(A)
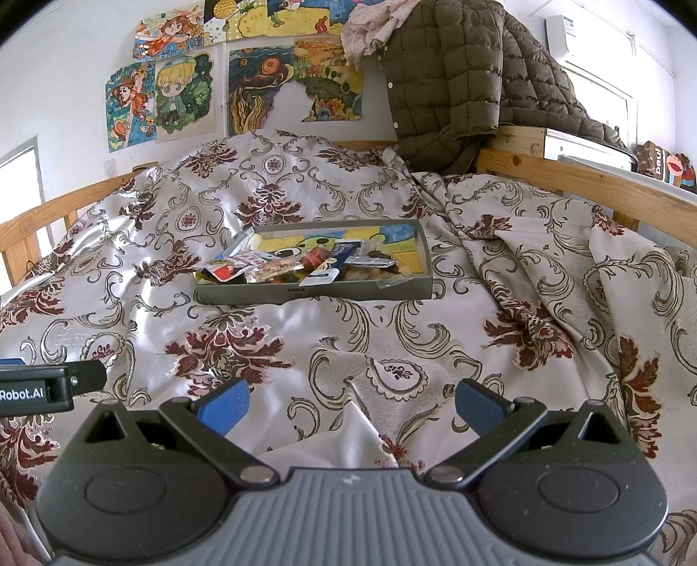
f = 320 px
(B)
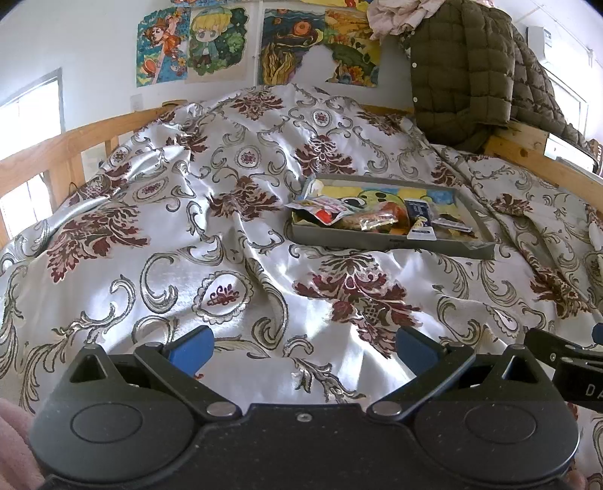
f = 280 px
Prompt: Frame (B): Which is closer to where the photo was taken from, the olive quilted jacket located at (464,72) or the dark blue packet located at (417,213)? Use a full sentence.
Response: Comparing the olive quilted jacket located at (464,72) with the dark blue packet located at (417,213), the nearer to the camera is the dark blue packet.

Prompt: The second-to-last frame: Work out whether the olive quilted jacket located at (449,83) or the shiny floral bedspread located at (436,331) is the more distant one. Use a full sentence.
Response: Between the olive quilted jacket located at (449,83) and the shiny floral bedspread located at (436,331), the greater distance from the camera belongs to the olive quilted jacket.

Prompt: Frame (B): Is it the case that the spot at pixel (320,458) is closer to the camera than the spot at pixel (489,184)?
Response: yes

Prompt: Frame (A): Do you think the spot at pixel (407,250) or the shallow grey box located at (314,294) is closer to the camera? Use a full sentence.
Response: In the depth comparison of the spot at pixel (407,250) and the shallow grey box located at (314,294), the closer one is the shallow grey box located at (314,294).

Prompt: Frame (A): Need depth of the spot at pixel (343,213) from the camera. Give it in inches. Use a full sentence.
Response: The distance between the camera and the spot at pixel (343,213) comes out to 27.8 in.

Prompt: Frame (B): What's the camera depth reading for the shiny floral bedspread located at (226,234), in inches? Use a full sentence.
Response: The distance between the camera and the shiny floral bedspread located at (226,234) comes out to 15.3 in.

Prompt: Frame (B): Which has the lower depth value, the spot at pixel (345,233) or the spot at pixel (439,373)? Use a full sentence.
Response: Looking at the spot at pixel (345,233) and the spot at pixel (439,373), what sits nearer the lens is the spot at pixel (439,373).

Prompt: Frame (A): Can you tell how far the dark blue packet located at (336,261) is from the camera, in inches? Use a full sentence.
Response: The dark blue packet located at (336,261) has a depth from the camera of 17.2 in.

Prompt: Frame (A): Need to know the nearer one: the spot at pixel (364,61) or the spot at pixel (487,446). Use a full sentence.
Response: Comparing the spot at pixel (364,61) and the spot at pixel (487,446), the smaller distance from the camera belongs to the spot at pixel (487,446).

